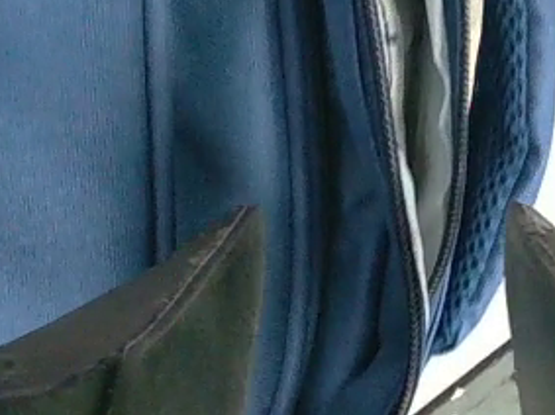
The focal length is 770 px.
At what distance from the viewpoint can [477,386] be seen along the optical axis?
8.0 cm

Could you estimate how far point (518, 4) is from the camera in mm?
194

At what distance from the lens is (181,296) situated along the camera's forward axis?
9.9 centimetres

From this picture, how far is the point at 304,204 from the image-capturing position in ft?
0.744

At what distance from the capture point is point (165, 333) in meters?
0.090

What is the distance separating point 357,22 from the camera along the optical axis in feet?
0.644
